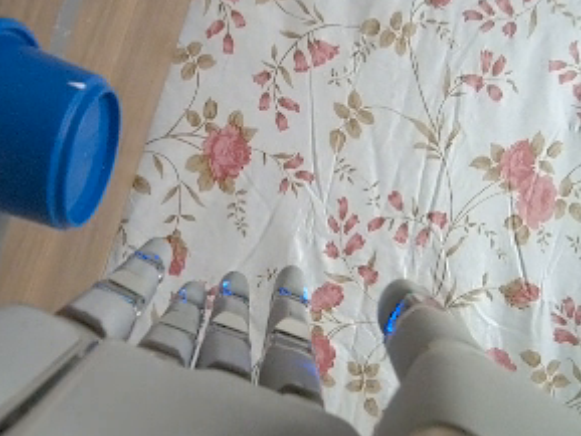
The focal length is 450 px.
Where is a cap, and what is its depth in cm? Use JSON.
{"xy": [19, 125], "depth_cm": 16.7}
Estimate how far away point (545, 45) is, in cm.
55.2
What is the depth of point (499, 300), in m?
0.551
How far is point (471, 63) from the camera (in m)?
0.545
